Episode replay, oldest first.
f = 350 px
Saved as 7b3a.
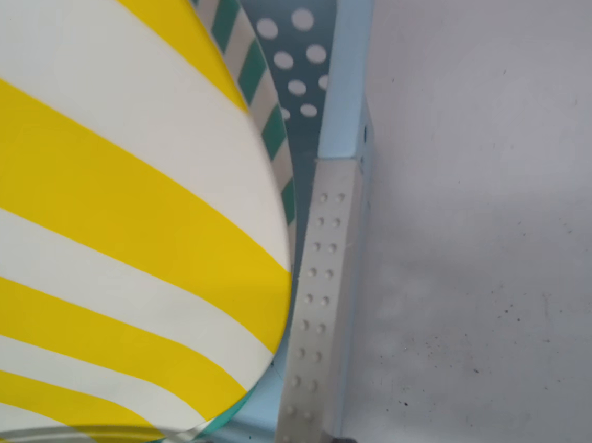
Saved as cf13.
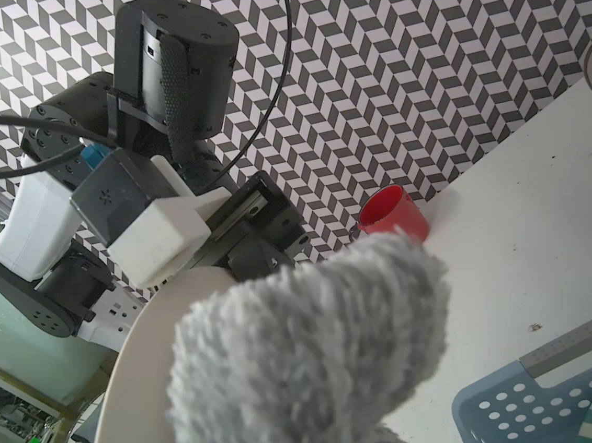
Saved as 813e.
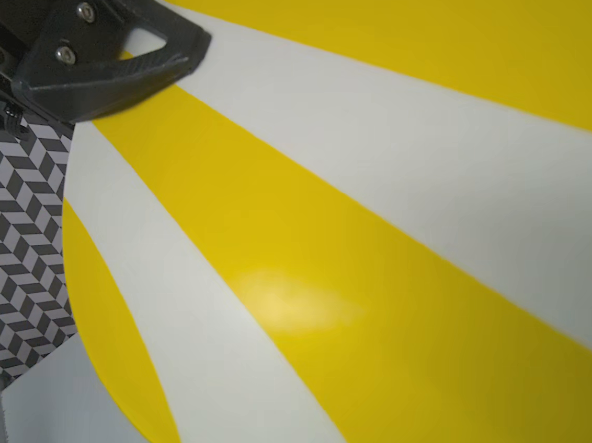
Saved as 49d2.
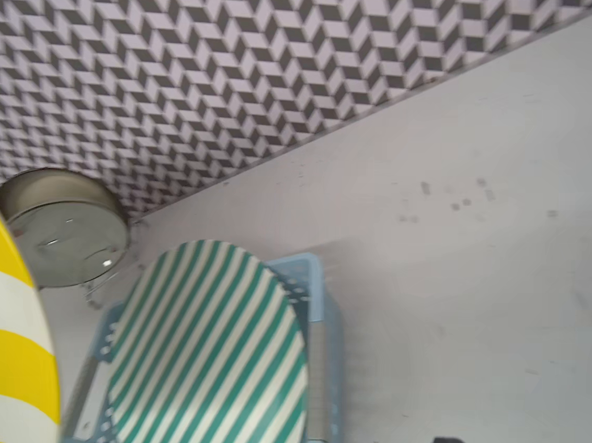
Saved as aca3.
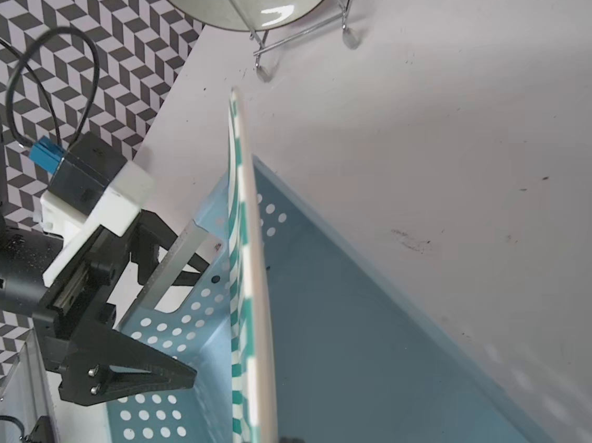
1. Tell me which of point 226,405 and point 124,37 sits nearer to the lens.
point 226,405
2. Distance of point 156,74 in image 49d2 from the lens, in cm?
48.4 cm
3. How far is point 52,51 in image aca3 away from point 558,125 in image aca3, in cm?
61.1 cm
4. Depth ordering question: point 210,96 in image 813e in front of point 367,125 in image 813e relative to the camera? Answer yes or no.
no
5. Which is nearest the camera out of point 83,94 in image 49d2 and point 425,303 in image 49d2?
point 425,303 in image 49d2
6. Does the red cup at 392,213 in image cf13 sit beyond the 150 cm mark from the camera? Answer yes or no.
no
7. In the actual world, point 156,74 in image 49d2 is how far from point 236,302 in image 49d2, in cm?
34.0 cm
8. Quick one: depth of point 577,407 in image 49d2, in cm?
25.9 cm
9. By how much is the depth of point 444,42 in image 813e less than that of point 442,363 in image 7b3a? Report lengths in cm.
6.7 cm
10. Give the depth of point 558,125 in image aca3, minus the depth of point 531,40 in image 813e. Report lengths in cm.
15.2 cm
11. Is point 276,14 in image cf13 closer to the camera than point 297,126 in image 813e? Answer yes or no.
no
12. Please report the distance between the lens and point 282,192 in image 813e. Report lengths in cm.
9.7 cm
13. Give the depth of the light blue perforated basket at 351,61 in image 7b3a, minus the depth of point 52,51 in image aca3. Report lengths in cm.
-38.7 cm
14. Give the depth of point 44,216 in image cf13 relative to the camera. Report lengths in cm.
28.5 cm
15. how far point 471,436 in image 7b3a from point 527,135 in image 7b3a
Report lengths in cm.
12.3 cm
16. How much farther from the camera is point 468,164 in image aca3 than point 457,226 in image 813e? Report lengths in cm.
17.5 cm
